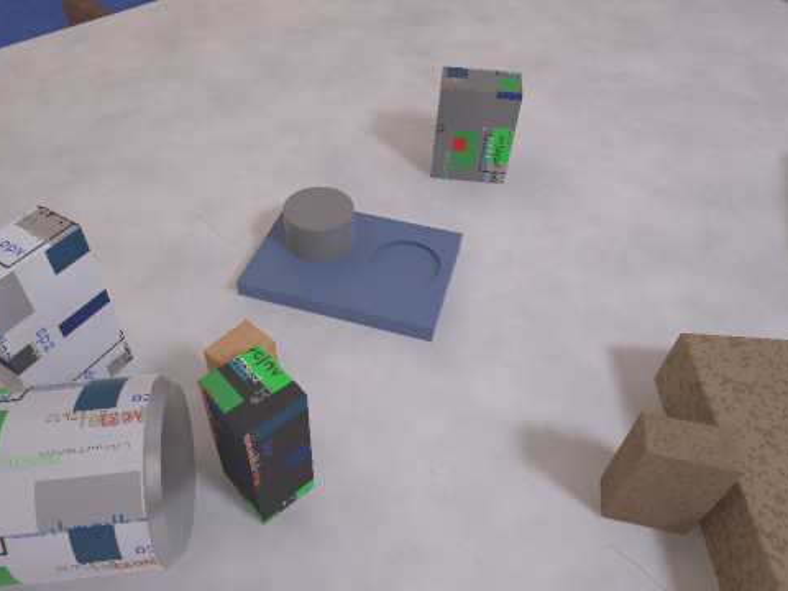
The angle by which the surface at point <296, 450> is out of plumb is 0 deg.
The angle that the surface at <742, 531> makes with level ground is 90 deg.
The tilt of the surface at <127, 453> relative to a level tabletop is 21 deg.
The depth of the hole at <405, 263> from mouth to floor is 0.3 cm.
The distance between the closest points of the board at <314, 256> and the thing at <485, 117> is 6.6 cm.
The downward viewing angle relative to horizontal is 46 deg.
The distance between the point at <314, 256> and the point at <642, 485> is 20.6 cm.
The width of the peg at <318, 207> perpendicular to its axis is 4.2 cm.
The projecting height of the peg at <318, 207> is 2.5 cm.
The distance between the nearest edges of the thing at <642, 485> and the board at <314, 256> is 10.7 cm.
